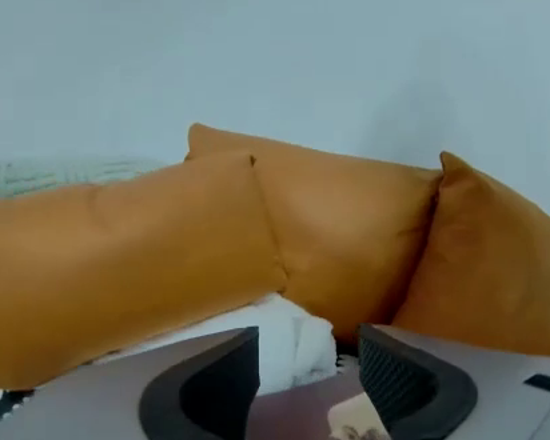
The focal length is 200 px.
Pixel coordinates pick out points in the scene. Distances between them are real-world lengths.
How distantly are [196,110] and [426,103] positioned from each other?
0.702 metres

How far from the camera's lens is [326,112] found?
48.6 cm

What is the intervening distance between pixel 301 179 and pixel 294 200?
0.031 metres

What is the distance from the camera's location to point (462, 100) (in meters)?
0.328

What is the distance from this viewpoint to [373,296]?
245 mm

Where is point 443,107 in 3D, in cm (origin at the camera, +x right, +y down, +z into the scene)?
(40.6, -29.2, 35.5)

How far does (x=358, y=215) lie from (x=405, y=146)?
0.327m

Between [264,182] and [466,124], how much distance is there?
1.701 feet

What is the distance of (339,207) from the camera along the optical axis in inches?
9.62

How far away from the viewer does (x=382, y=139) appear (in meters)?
0.435

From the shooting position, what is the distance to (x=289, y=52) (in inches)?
19.73

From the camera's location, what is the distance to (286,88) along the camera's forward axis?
20.51 inches

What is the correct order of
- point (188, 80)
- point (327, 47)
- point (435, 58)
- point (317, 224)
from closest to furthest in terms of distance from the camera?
point (317, 224) < point (435, 58) < point (327, 47) < point (188, 80)

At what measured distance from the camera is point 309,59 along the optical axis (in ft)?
1.581

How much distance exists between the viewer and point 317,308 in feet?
0.848

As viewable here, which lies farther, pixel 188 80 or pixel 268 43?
pixel 188 80

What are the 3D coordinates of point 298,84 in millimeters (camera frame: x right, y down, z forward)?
(54, -384, 506)

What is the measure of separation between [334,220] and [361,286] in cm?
9.8

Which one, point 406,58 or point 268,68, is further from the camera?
point 268,68

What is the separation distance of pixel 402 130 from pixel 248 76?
1.571 feet

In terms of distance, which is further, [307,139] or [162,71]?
[162,71]

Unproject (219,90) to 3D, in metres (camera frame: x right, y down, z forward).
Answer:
(-0.194, -0.426, 0.604)

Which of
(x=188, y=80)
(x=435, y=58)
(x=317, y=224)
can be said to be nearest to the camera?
(x=317, y=224)
